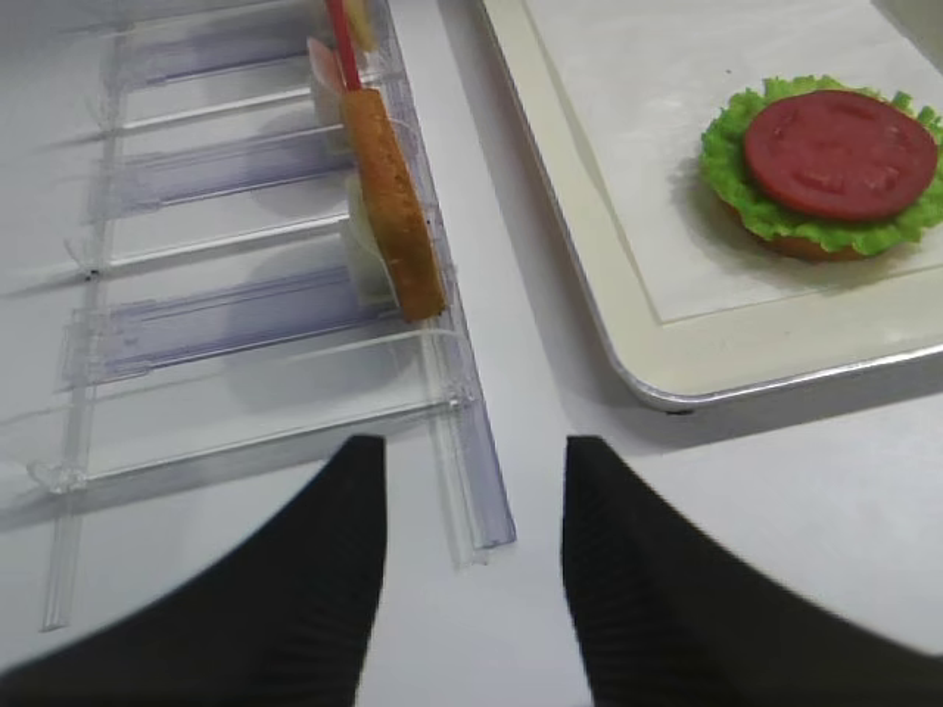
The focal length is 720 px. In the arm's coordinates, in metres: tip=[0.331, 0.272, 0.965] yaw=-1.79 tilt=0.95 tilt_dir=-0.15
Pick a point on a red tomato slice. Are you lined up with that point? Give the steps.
Red tomato slice: at (840, 155)
Where the gripper would land if lowered straight down: (519, 649)
Gap right in the picture: about 0.159 m
Gap up in the picture: about 0.203 m
Picture right, in the arm's axes = (cos(yaw), sin(yaw)) = (cos(-1.79), sin(-1.79)) = (-0.217, -0.976)
Picture up, in the arm's axes = (-sin(yaw), cos(yaw)) = (0.976, -0.217)
Move = gap right * picture right + gap up * picture up = 0.159 * (-0.217, -0.976) + 0.203 * (0.976, -0.217) = (0.164, -0.199) m
Goal = tip + move = (0.331, 0.272) + (0.164, -0.199) = (0.495, 0.073) m
Distance to move = sqrt(0.164^2 + (-0.199)^2) = 0.258 m
Lined up (within 0.02 m)? 0.258 >= 0.02, so no
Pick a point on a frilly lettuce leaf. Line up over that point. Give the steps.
Frilly lettuce leaf: at (725, 170)
Where the gripper would land if lowered straight down: (519, 649)
Gap right in the picture: about 0.109 m
Gap up in the picture: about 0.208 m
Picture right, in the arm's axes = (cos(yaw), sin(yaw)) = (cos(-1.79), sin(-1.79)) = (-0.217, -0.976)
Picture up, in the arm's axes = (-sin(yaw), cos(yaw)) = (0.976, -0.217)
Move = gap right * picture right + gap up * picture up = 0.109 * (-0.217, -0.976) + 0.208 * (0.976, -0.217) = (0.179, -0.152) m
Goal = tip + move = (0.331, 0.272) + (0.179, -0.152) = (0.510, 0.120) m
Distance to move = sqrt(0.179^2 + (-0.152)^2) = 0.235 m
Lined up to begin with (within 0.02 m)? 0.235 >= 0.02, so no
